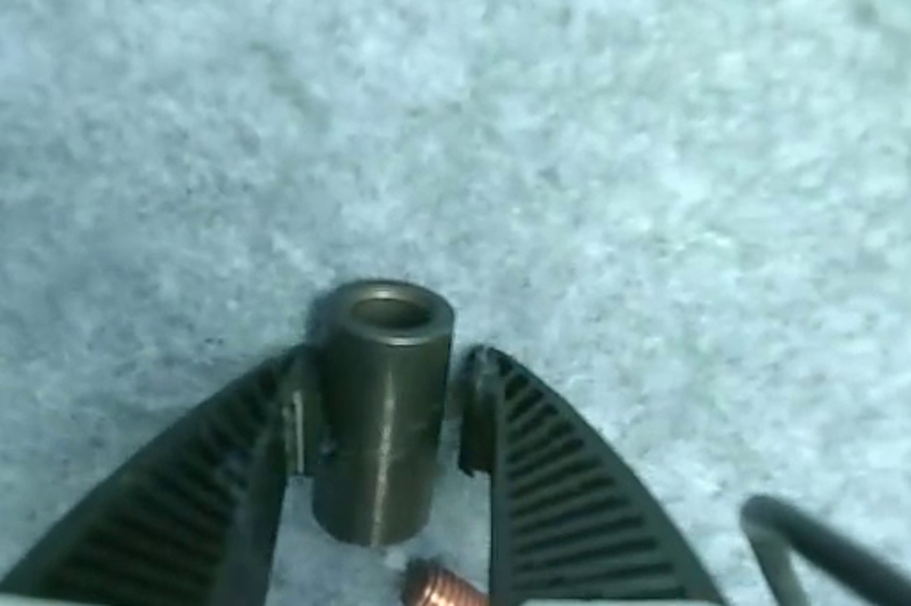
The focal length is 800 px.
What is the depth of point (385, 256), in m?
0.11
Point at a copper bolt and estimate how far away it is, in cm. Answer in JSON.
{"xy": [443, 605], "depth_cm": 12.9}
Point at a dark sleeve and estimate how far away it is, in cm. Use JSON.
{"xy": [376, 462], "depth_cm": 10.9}
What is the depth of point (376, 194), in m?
0.11
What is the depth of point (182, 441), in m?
0.10
